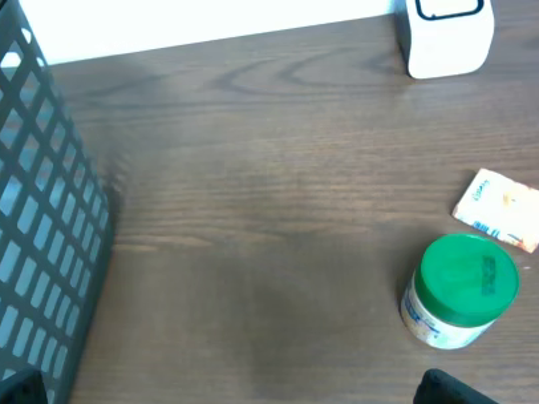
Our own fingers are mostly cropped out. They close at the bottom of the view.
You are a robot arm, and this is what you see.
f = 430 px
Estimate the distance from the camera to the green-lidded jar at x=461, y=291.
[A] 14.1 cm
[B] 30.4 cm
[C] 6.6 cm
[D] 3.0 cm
[B] 30.4 cm

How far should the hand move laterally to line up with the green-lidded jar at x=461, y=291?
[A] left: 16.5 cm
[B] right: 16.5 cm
[B] right: 16.5 cm

